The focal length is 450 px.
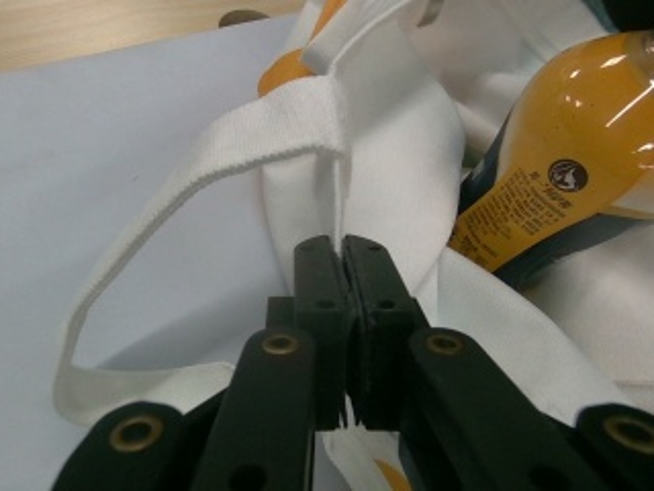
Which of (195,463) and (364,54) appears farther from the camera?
(364,54)

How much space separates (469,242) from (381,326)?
113mm

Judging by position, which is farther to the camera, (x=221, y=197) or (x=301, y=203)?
(x=221, y=197)

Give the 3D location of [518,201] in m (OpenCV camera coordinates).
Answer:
(0.063, -0.015, 0.152)

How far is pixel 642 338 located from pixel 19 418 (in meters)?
0.25

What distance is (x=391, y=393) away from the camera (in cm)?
8.0

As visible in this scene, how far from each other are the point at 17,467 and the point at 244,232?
0.441ft

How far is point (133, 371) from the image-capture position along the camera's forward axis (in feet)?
0.59

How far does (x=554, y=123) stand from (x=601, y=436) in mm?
99

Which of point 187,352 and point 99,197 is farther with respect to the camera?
point 99,197

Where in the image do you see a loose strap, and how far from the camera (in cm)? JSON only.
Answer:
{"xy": [268, 129], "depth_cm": 9.3}

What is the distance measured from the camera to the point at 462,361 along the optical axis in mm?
68

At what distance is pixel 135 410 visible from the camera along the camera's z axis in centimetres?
5.9

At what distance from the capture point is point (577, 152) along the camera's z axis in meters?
0.13

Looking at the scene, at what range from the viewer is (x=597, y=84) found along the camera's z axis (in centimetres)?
12.5

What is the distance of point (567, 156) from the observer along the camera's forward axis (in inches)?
5.17

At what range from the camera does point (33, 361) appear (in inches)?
6.74

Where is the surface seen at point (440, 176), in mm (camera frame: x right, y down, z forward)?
(42, -25, 168)

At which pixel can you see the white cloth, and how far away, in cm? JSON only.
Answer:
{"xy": [372, 174], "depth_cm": 17.1}
